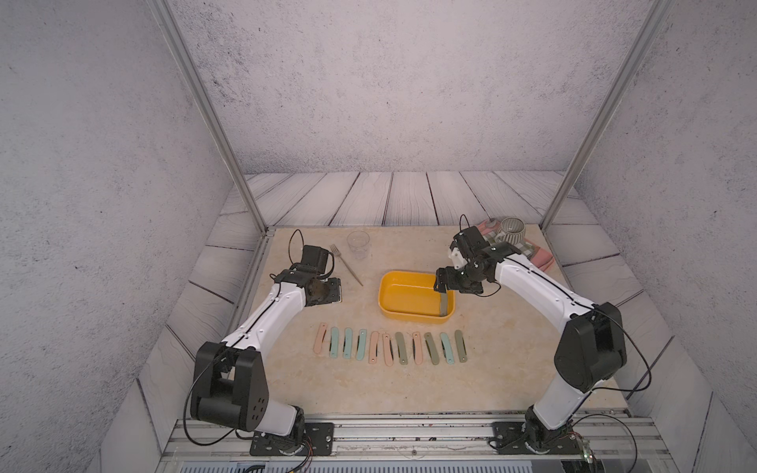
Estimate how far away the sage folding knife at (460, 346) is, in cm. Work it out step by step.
Endpoints: (457, 329), (464, 362)
Actual span ≈ 10.2 cm
Span in the image = √((464 - 457)² + (362 - 329)²) = 34 px
Focal length ≈ 300 px
Distance from the camera = focal length × actual span / span in the image = 300 × 10.2 / 34 = 90.0 cm
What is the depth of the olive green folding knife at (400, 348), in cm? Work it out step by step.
Endpoints: (397, 331), (404, 365)
Actual span ≈ 10.3 cm
Span in the image = √((404 - 397)² + (365 - 331)²) = 35 px
Distance from the camera = focal length × actual span / span in the image = 300 × 10.3 / 35 = 88.3 cm
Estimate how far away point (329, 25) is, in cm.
75.2
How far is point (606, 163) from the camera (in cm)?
92.6
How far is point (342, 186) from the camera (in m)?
1.125
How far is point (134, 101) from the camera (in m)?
0.644
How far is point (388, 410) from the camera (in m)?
0.794
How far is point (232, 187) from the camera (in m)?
1.058
